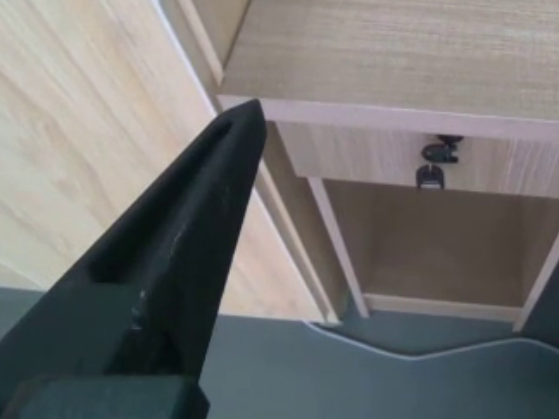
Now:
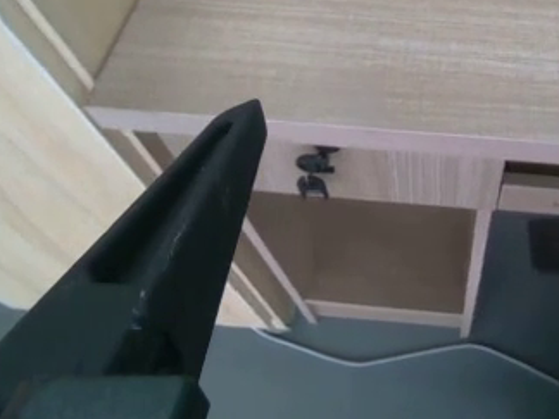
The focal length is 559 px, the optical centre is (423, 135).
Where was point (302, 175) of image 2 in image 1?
[425, 164]
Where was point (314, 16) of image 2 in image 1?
[435, 7]
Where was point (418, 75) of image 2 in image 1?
[547, 65]
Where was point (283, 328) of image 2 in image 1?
[336, 322]
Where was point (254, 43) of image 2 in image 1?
[379, 33]
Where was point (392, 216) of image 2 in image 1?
[446, 210]
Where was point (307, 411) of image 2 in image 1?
[365, 404]
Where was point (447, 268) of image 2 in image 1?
[504, 262]
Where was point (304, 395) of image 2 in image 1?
[360, 389]
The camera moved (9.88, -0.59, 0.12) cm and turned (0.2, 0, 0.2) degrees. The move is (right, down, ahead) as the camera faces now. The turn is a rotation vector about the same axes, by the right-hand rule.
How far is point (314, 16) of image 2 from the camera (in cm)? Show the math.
Match in image 1: (435, 7)
Lens distortion: small
Corrected for the turn = (435, 7) rotated by (-0.2, 0, -0.2) degrees = (435, 9)
Disparity in x = 435 - 314 = 121 px
Pixels from centre = 435 - 423 = 12 px
Depth = (focal length * move right - pixels from centre * move ahead) / disparity = (559 * 9.88 - 12 * 0.12) / 121 = (5522.92 - 1.44) / 121 = 5521.48 / 121 = 45.6 cm
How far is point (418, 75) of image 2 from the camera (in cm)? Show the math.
Match in image 1: (547, 65)
Lens distortion: small
Corrected for the turn = (547, 65) rotated by (-0.2, 0, -0.2) degrees = (547, 67)
Disparity in x = 547 - 418 = 129 px
Pixels from centre = 547 - 423 = 124 px
Depth = (focal length * move right - pixels from centre * move ahead) / disparity = (559 * 9.88 - 124 * 0.12) / 129 = (5522.92 - 14.88) / 129 = 5508.04 / 129 = 42.7 cm
